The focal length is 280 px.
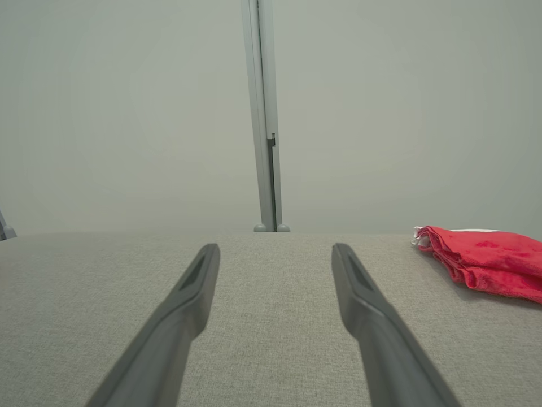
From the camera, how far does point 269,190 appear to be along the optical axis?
2.661 ft

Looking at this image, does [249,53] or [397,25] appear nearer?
[397,25]

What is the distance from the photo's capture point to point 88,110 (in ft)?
2.646

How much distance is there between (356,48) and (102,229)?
0.919m

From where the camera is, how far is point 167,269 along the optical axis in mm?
370

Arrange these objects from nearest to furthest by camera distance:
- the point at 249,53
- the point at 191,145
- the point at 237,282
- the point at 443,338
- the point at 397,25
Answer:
1. the point at 443,338
2. the point at 237,282
3. the point at 397,25
4. the point at 249,53
5. the point at 191,145

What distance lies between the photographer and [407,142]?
69.9 centimetres

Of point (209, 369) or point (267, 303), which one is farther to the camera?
point (267, 303)

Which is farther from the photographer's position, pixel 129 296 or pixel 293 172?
pixel 293 172

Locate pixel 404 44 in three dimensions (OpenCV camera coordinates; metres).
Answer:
(0.296, -0.350, 0.639)

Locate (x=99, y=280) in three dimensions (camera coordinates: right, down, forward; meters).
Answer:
(-0.224, 0.100, 0.354)

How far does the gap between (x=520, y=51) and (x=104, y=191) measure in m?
1.138

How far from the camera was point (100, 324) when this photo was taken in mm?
276

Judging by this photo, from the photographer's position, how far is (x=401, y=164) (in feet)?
2.354

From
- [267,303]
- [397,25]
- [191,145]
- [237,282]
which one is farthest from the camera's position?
[191,145]

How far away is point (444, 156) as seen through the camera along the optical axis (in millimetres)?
694

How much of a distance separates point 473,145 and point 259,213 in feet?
1.878

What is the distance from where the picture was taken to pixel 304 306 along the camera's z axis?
0.923 feet

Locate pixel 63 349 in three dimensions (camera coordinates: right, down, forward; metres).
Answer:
(-0.195, 0.137, 0.247)

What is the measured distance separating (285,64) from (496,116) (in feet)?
1.655

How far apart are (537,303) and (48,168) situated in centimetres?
118.0

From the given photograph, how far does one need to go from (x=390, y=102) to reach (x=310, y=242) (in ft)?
1.454

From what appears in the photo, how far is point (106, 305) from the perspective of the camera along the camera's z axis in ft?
0.995
